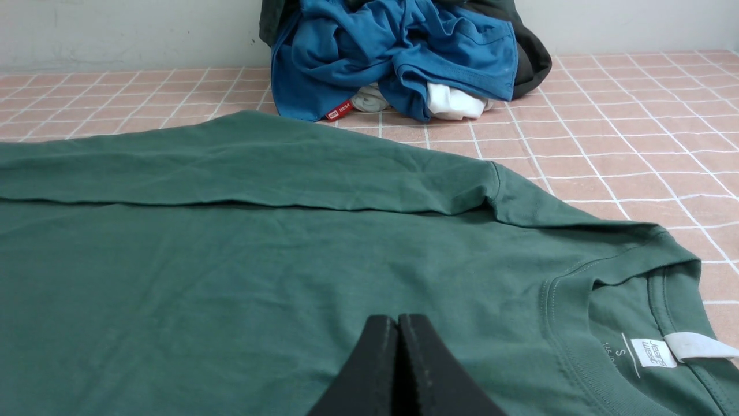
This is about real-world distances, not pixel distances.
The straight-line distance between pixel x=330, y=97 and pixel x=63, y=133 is 0.30 m.
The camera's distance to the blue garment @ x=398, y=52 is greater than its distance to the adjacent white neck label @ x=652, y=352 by 0.26 m.
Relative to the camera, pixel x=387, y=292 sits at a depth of 0.35 m.
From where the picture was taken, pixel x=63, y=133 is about 0.59 m away.
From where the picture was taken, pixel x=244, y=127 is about 0.55 m away.
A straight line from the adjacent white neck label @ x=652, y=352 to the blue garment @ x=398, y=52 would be 0.38 m long.
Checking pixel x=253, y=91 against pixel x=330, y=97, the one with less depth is pixel x=330, y=97.
